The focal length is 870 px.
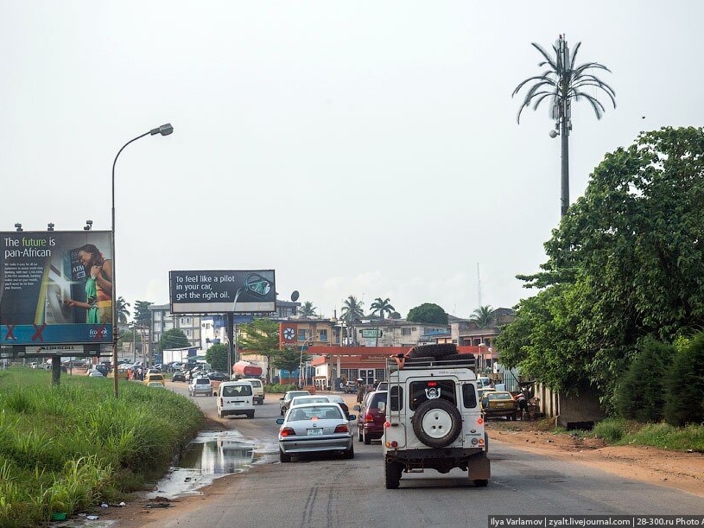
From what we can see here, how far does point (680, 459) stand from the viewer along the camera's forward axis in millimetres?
20465

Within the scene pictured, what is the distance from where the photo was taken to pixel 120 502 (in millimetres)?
15096

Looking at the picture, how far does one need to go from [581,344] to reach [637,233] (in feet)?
18.1

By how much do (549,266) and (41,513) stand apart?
30.7 meters

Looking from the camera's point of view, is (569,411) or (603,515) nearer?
(603,515)

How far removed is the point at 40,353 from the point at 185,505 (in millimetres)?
26052

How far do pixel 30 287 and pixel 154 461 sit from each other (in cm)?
2046

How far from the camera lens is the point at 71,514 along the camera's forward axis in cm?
1335

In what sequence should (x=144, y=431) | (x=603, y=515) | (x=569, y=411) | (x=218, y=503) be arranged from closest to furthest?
(x=603, y=515), (x=218, y=503), (x=144, y=431), (x=569, y=411)

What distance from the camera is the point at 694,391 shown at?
23.6 meters

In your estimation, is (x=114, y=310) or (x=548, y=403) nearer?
(x=114, y=310)

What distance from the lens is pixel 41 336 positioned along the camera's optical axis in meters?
37.6

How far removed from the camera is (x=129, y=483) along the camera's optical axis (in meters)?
16.9

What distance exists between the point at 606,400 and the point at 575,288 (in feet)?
15.4

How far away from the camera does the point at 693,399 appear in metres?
23.8

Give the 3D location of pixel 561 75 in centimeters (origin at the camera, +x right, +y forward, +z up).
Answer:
(1020, 4265, 919)

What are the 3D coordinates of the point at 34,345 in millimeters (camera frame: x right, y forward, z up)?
(-13786, 37484, -3522)

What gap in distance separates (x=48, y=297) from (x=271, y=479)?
74.3 feet

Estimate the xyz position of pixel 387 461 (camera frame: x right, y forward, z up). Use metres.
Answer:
(0.62, 15.18, -3.45)

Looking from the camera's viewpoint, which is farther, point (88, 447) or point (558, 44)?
point (558, 44)

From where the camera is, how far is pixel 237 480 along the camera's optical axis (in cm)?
1844

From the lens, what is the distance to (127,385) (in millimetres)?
44400

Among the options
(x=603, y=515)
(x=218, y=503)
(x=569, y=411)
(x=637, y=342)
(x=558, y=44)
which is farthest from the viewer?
(x=558, y=44)
